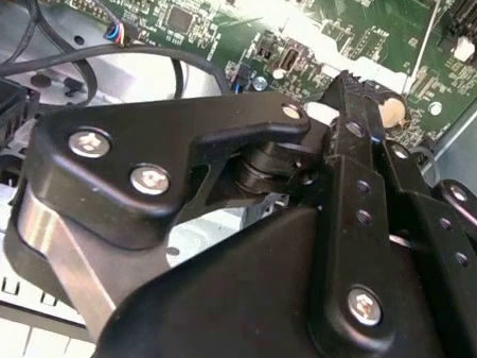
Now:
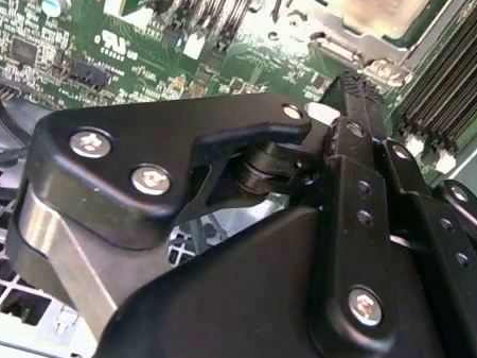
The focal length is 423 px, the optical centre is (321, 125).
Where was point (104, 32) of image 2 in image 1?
out of view
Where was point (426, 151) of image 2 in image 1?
out of view
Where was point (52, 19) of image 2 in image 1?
out of view
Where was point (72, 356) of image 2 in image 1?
hidden
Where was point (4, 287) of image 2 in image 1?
hidden
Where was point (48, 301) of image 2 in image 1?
hidden
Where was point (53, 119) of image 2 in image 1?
on the gripper
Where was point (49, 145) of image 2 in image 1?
on the gripper
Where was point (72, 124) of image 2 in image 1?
on the gripper
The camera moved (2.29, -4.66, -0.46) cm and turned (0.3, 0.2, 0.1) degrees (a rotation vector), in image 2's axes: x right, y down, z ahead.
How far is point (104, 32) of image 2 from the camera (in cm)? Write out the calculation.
Match in image 1: out of view, so can't triangulate
Depth: about 19.5 cm
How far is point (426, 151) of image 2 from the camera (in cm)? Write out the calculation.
Match in image 1: out of view, so can't triangulate
Depth: about 21.1 cm
